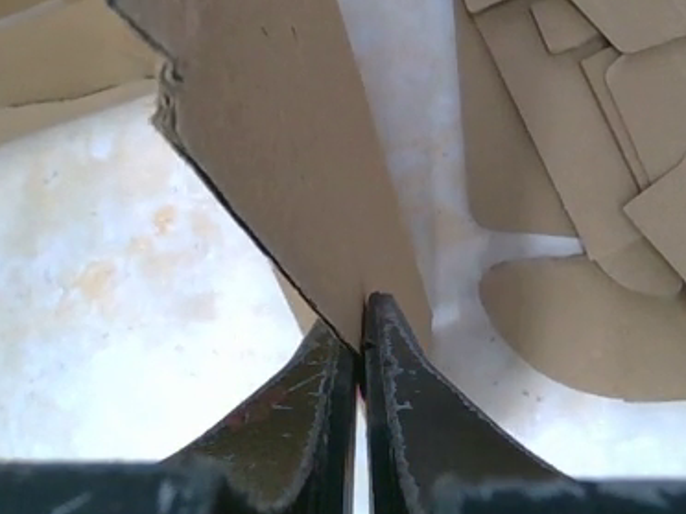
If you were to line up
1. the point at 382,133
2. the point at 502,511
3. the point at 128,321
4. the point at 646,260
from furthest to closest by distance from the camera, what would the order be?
1. the point at 128,321
2. the point at 382,133
3. the point at 646,260
4. the point at 502,511

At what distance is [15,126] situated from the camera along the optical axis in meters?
0.418

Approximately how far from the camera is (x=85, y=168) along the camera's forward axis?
410 millimetres

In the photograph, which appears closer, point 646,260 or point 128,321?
point 646,260

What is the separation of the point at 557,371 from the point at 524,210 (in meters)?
0.065

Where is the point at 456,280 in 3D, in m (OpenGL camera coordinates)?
(0.048, -0.010, -0.333)

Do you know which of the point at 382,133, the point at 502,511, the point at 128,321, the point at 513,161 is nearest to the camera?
the point at 502,511

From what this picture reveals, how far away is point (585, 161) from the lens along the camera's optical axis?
30.9 centimetres

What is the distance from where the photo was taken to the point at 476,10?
322mm

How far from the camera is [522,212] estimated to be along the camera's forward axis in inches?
12.72

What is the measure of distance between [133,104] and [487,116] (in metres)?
0.182

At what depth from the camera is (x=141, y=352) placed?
0.388m

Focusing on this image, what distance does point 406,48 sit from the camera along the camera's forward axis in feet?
1.153

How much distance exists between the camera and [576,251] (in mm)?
316

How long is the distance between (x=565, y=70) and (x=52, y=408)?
0.289 m

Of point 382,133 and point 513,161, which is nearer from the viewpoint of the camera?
point 513,161

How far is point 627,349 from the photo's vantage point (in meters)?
0.303

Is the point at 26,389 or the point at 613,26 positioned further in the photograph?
the point at 26,389

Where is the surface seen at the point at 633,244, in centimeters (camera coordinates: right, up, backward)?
(11.1, 0.5, -29.9)

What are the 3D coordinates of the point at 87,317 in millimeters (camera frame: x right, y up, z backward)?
(-125, -29, -401)

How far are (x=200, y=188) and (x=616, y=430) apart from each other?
0.215 meters

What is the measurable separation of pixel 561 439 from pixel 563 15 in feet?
0.551
